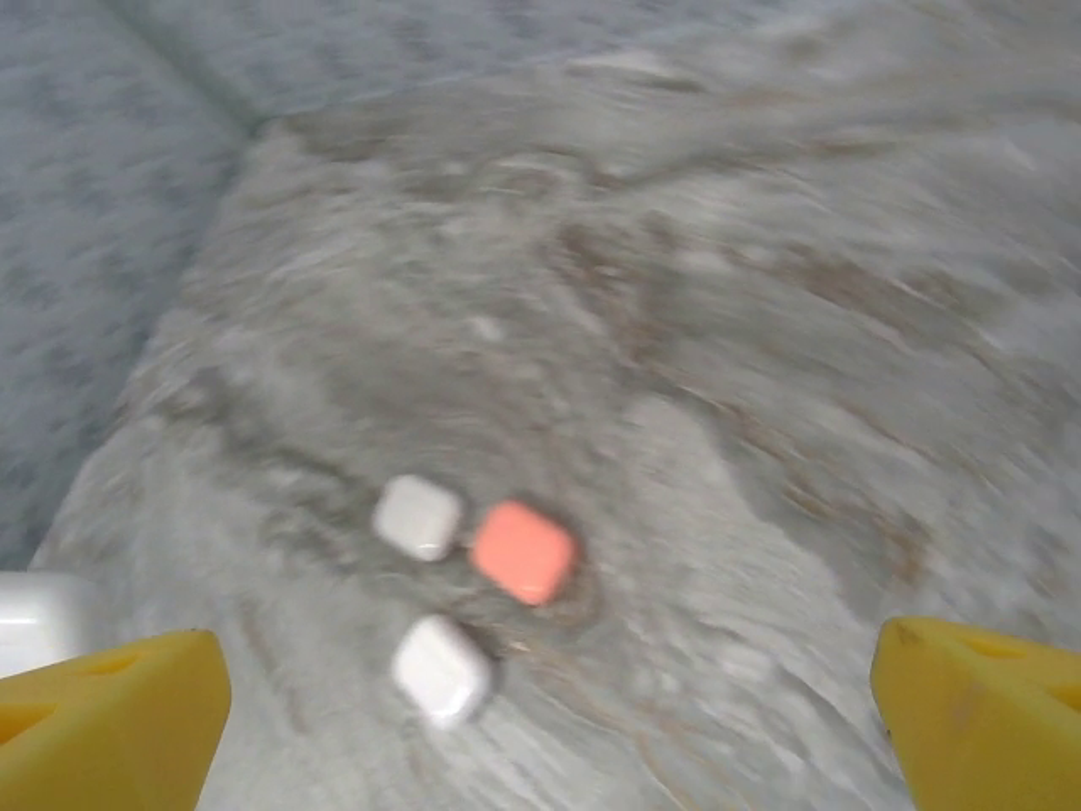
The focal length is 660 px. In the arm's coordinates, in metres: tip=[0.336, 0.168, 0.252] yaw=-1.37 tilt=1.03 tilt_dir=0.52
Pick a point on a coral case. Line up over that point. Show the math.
Coral case: at (524, 553)
Spot straight below the gripper: (812, 730)
Gap right in the picture ~ -0.128 m
Gap up in the picture ~ 0.090 m
Picture right, in the arm's axes = (cos(yaw), sin(yaw)) = (cos(-1.37), sin(-1.37)) = (0.199, -0.980)
Picture up, in the arm's axes = (-sin(yaw), cos(yaw)) = (0.980, 0.199)
Move = gap right * picture right + gap up * picture up = -0.128 * (0.199, -0.980) + 0.090 * (0.980, 0.199) = (0.063, 0.143) m
Target = tip + move = (0.336, 0.168) + (0.063, 0.143) = (0.399, 0.311) m
Length of the move = sqrt(0.063**2 + 0.143**2) = 0.156 m
Already lined up (within 0.02 m)? 0.156 >= 0.02, so no
